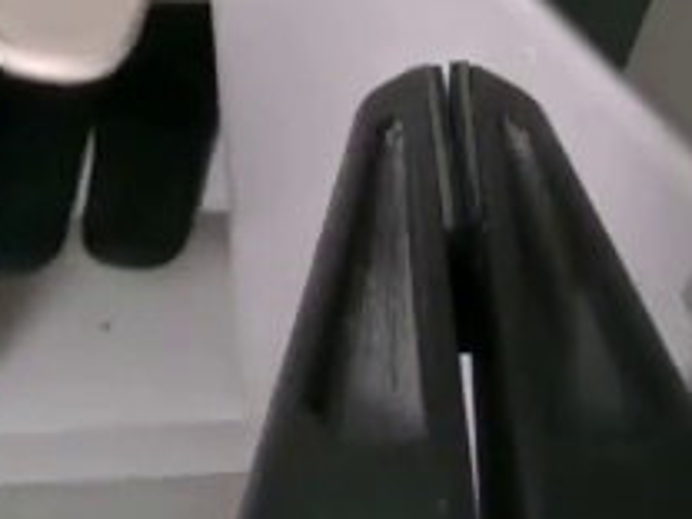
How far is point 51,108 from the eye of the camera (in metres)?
0.789

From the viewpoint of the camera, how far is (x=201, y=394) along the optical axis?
3.140 feet

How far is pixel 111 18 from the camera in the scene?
559 mm

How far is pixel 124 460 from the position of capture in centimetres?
105.1

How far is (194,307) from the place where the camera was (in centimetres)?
100.1
